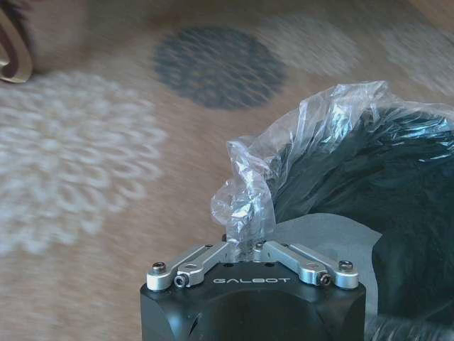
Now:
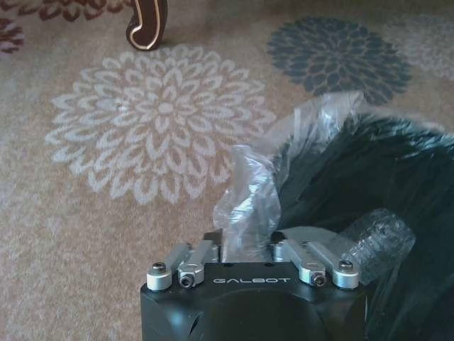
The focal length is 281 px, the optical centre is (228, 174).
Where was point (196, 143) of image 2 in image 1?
[88, 176]
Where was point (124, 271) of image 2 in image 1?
[24, 330]
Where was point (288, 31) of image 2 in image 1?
[170, 44]
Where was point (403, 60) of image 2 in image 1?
[279, 61]
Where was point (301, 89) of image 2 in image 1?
[190, 102]
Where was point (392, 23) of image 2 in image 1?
[267, 25]
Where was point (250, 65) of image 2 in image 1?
[136, 85]
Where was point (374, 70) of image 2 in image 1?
[256, 74]
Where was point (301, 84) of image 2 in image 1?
[191, 97]
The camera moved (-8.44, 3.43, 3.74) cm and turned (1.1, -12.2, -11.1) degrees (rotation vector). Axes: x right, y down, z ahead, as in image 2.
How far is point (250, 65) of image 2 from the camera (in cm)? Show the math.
Match in image 1: (136, 85)
Lens distortion: small
With the camera's turn undone = (136, 85) rotated by (-1.1, 12.2, 11.1) degrees = (216, 84)
Shift in x = 216 - 250 = -34 px
Pixels from centre = 216 - 228 = -12 px
Depth = (focal length * move right - pixels from centre * move ahead) / shift = (281 * (-8.44) - (-12) * 3.74) / (-34) = (-2371.64 - (-44.88)) / (-34) = -2326.76 / (-34) = 68.4 cm
